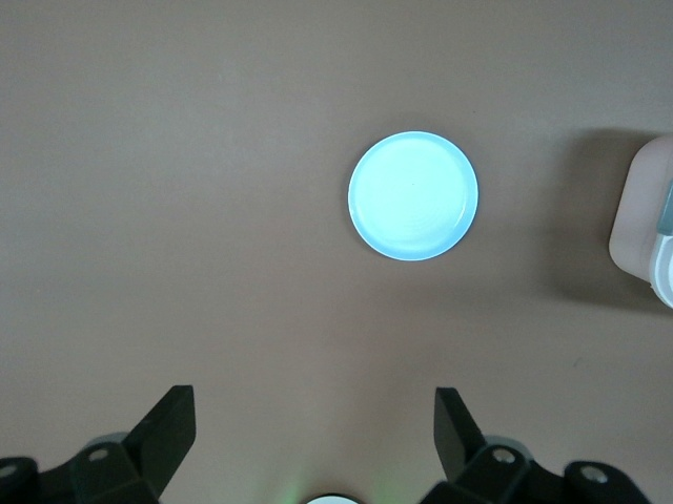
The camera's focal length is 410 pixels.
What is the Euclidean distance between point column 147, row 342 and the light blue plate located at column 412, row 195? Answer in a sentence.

The direct distance between point column 147, row 342 and the light blue plate located at column 412, row 195 works out to 49.1 cm.

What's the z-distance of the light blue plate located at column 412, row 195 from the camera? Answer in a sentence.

In this image, the depth of the light blue plate located at column 412, row 195 is roughly 59.6 cm.

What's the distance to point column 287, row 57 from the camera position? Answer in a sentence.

From the lens, point column 287, row 57 is about 57.3 cm away.

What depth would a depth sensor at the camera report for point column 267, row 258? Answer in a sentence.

The estimated depth of point column 267, row 258 from the camera is 63.3 cm.

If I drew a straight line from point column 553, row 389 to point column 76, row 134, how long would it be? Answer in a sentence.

Point column 76, row 134 lies at a distance from point column 553, row 389 of about 84.2 cm.

